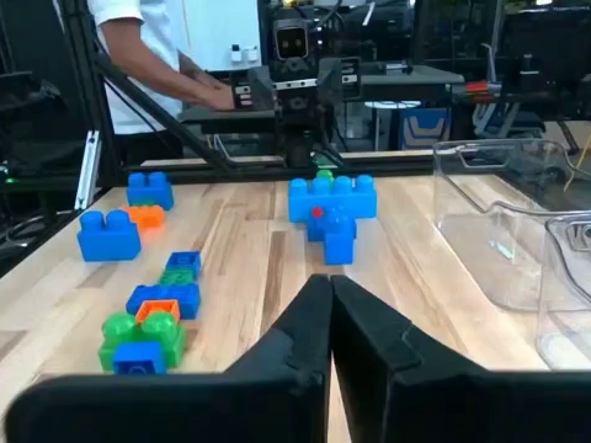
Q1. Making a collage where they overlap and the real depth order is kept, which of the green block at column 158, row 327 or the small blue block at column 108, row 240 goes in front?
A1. the green block

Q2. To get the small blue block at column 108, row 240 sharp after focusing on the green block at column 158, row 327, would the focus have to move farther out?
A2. yes

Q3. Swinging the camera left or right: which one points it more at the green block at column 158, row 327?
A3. left

